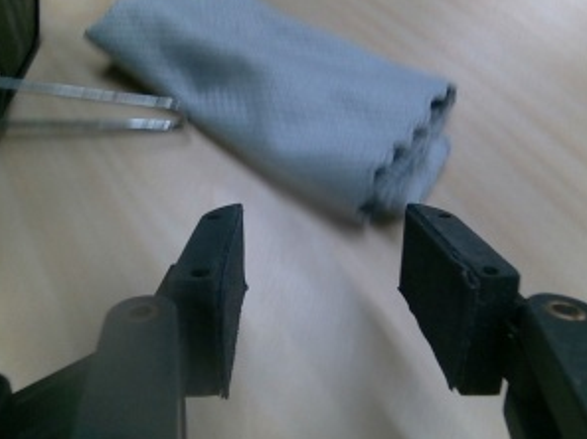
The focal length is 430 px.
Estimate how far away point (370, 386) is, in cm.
11.8
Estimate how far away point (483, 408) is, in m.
0.12
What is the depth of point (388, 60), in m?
0.19
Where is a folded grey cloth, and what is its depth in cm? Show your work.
Pixel: (283, 95)
Opposite edges: (100, 18), (442, 169)
Size in pixels = sqrt((442 - 100)^2 + (169 - 18)^2) = 374 px
Real size: about 15.2 cm
Depth = focal length * real size / size in pixels = 430 * 15.2 / 374 = 17.5 cm
